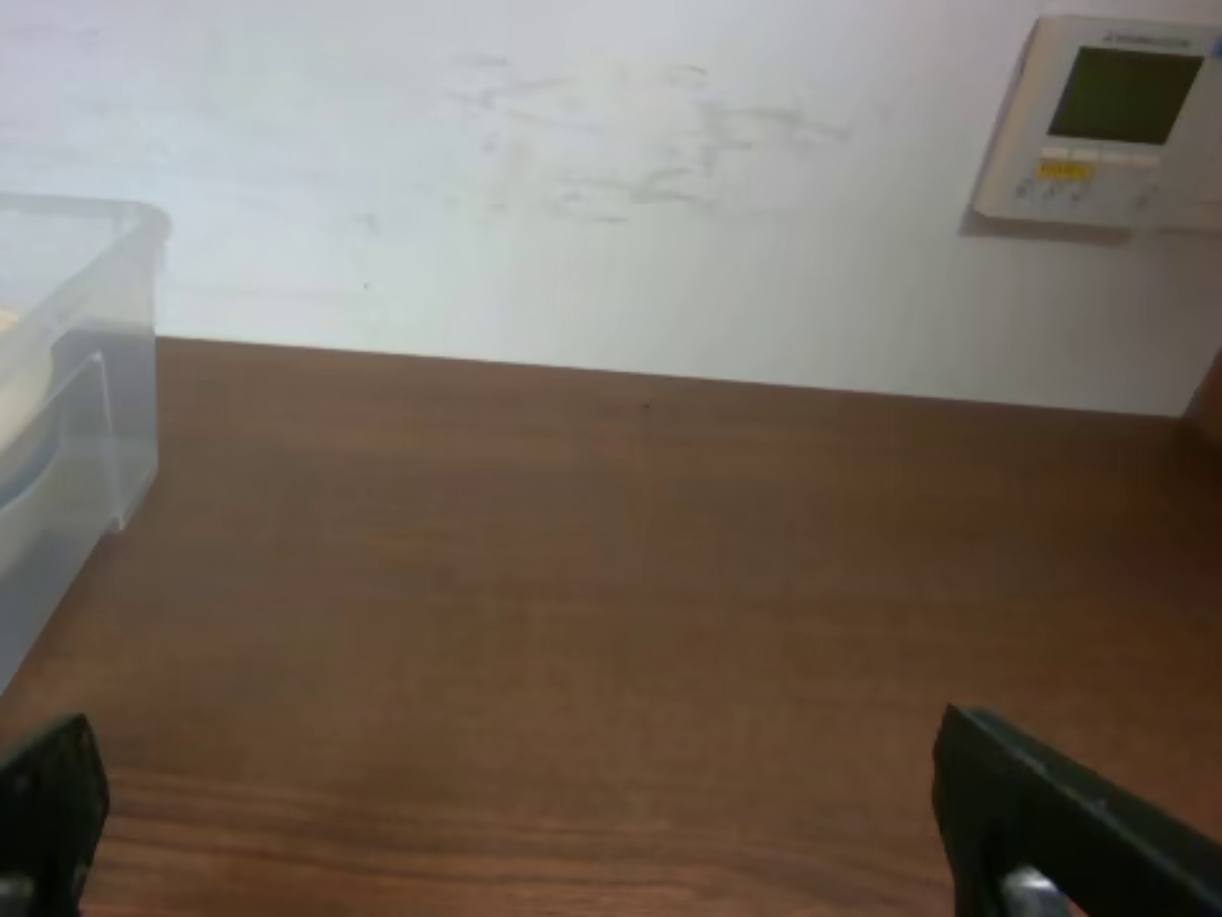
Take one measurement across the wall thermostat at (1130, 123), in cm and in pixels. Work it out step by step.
Physical span ~ 14.0 cm
Edges: (1006, 113), (1219, 131)
Apparent span = sqrt((1219 - 1006)**2 + (131 - 113)**2) = 214 px
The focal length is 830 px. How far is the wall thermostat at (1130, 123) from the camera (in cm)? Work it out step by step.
Distance from the camera = focal length * physical span / apparent span = 830 * 14.0 / 214 = 54.3 cm
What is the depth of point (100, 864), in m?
0.254
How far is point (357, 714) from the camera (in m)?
0.316
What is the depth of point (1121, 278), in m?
0.585
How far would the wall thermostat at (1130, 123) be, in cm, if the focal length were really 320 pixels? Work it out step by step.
Distance from the camera = focal length * physical span / apparent span = 320 * 14.0 / 214 = 20.9 cm
